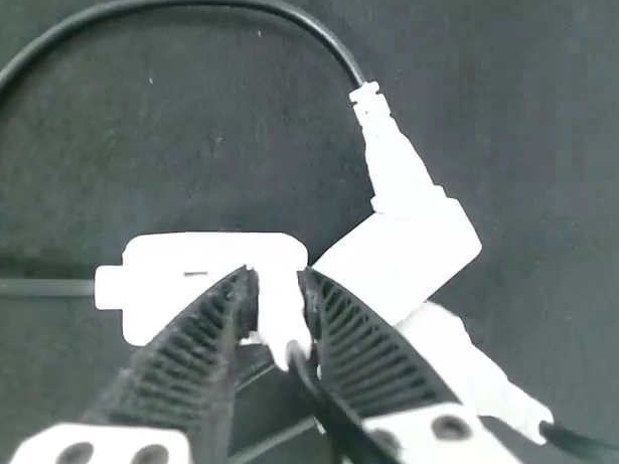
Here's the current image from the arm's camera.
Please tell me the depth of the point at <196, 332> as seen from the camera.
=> roughly 10.1 cm
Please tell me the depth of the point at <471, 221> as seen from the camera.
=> roughly 15.8 cm
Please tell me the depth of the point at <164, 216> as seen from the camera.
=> roughly 12.9 cm
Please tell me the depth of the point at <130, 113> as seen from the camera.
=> roughly 12.0 cm
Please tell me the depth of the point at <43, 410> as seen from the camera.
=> roughly 12.7 cm
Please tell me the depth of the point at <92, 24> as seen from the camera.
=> roughly 11.5 cm
